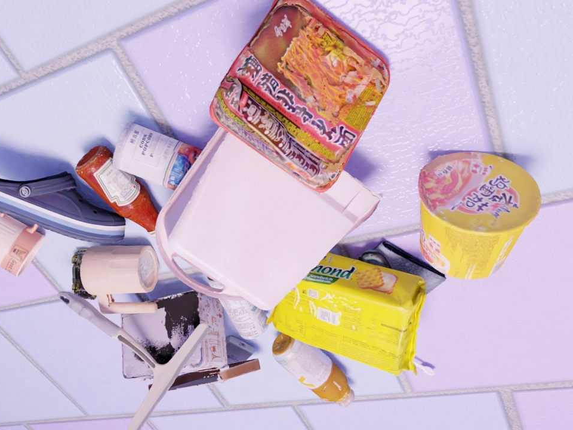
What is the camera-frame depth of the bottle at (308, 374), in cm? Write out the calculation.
Edge pixels: (277, 336), (351, 402)
Real size across the view: about 18.0 cm
Size in the image = sqrt((351 - 277)^2 + (402 - 336)^2) = 99 px
Focal length: about 550 px
Depth = focal length * real size / size in the image = 550 * 18.0 / 99 = 100.0 cm
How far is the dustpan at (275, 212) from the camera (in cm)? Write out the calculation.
Edge pixels: (346, 172), (253, 304)
Real size across the view: about 21.9 cm
Size in the image = sqrt((346 - 253)^2 + (304 - 172)^2) = 161 px
Depth = focal length * real size / size in the image = 550 * 21.9 / 161 = 74.8 cm
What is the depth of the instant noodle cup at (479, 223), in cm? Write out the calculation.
Edge pixels: (476, 151), (476, 279)
Real size across the view: about 15.9 cm
Size in the image = 279 - 151 = 128 px
Depth = focal length * real size / size in the image = 550 * 15.9 / 128 = 68.3 cm
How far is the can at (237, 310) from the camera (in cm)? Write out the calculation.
Edge pixels: (208, 281), (267, 318)
Real size across the view: about 11.8 cm
Size in the image = sqrt((267 - 208)^2 + (318 - 281)^2) = 70 px
Depth = focal length * real size / size in the image = 550 * 11.8 / 70 = 92.7 cm
